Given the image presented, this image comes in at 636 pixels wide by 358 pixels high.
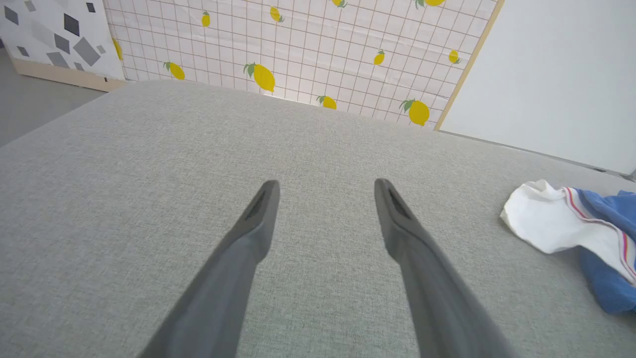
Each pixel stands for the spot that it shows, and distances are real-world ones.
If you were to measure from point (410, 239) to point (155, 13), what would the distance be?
107.4cm

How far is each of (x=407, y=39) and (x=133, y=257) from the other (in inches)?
34.24

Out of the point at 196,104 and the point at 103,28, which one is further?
the point at 103,28

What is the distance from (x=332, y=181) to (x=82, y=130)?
291 millimetres

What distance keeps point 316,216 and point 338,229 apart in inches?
0.86

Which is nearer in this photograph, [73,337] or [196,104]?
[73,337]

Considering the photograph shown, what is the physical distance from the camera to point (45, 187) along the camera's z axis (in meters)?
0.197

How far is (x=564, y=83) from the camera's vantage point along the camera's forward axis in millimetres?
939

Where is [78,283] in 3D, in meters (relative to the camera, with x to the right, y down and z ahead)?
(-0.153, 0.074, 0.147)

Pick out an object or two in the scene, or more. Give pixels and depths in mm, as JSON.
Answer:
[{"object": "garment", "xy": [561, 228], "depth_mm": 249}, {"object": "lemon-patterned panel", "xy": [298, 49], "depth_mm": 820}]

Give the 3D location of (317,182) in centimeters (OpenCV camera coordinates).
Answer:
(0.0, 1.3, 24.5)

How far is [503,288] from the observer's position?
0.186 meters

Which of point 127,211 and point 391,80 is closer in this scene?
point 127,211

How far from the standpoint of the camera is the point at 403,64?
31.82 inches

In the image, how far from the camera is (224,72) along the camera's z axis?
898mm

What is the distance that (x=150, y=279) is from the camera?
6.14 inches

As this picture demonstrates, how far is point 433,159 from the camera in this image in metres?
0.321

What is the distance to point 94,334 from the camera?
0.424 ft
